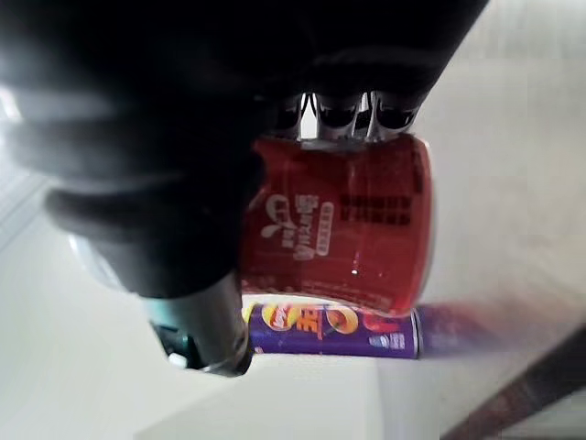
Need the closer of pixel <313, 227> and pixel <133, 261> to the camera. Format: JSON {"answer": "pixel <133, 261>"}
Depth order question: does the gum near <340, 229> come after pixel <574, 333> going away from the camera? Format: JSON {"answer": false}
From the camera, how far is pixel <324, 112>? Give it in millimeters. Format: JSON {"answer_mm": 124}
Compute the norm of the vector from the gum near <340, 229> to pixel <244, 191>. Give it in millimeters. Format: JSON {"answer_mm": 36}
